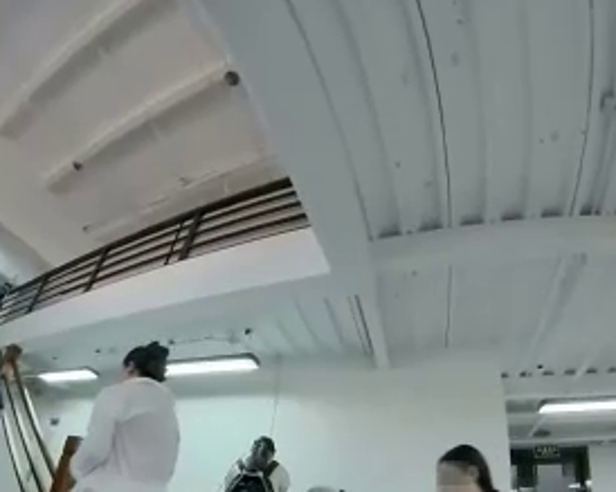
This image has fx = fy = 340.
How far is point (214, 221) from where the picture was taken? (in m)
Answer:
3.3 meters
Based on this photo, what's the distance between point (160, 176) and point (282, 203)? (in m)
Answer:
4.0 meters
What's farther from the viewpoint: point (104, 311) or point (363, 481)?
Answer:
Point (104, 311)
